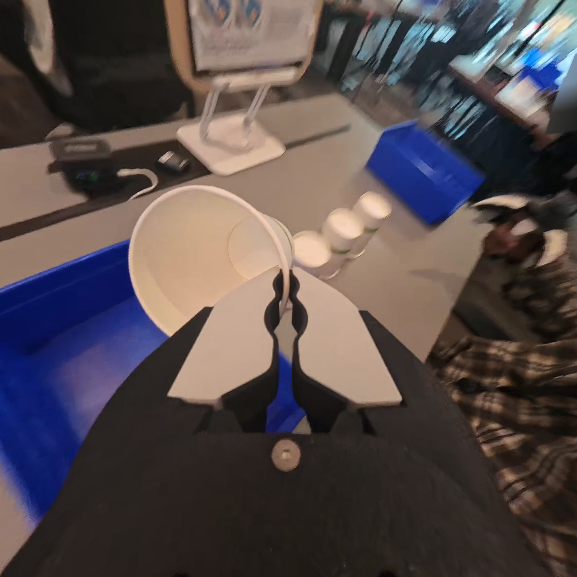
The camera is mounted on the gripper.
What's the z-distance of the white stand at pixel (231, 143) from the camera? Use mm. 579mm
What's the z-distance of the white paper cup at pixel (193, 249) from the camera? Use mm. 156mm
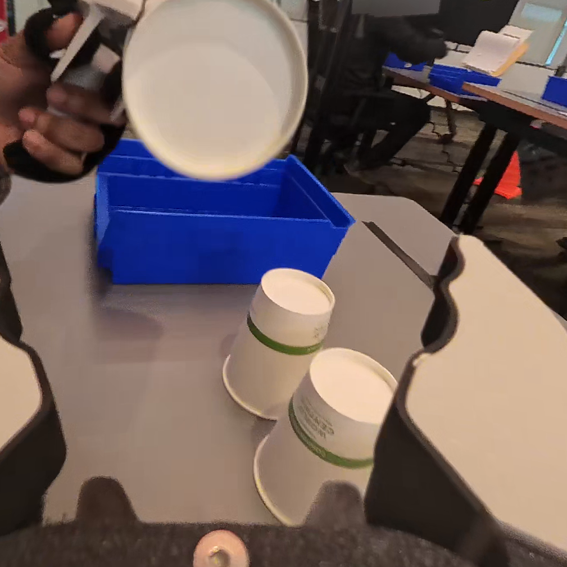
What's the z-distance of the blue bin at pixel (210, 230) from the camera? Use mm. 482mm
What's the z-distance of the grey table at pixel (152, 382) from the camera? Use mm. 403mm
